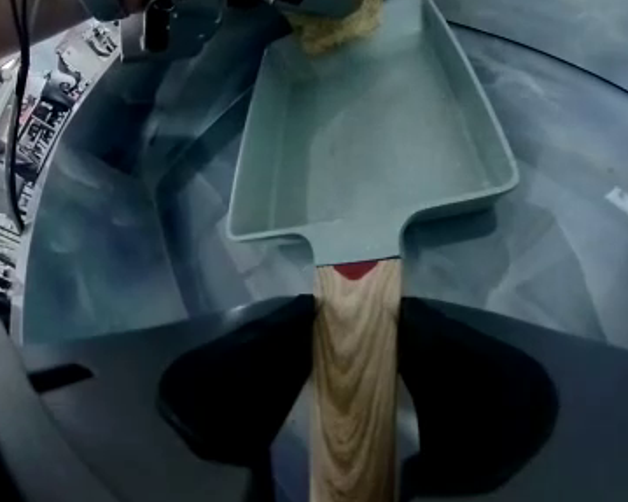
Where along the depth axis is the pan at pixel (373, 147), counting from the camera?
5.8 inches or so.

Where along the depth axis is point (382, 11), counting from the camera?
6.2 inches or so.

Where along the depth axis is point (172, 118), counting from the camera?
9.7 inches or so.

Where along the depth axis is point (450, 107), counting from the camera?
5.1 inches or so.

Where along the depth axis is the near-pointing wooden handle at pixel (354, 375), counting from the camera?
4.1 inches or so.

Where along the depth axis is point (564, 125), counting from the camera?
4.2 inches or so.

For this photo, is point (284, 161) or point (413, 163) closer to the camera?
That's point (413, 163).

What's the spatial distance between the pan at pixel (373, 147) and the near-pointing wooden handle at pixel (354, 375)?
About 4.7 inches apart.

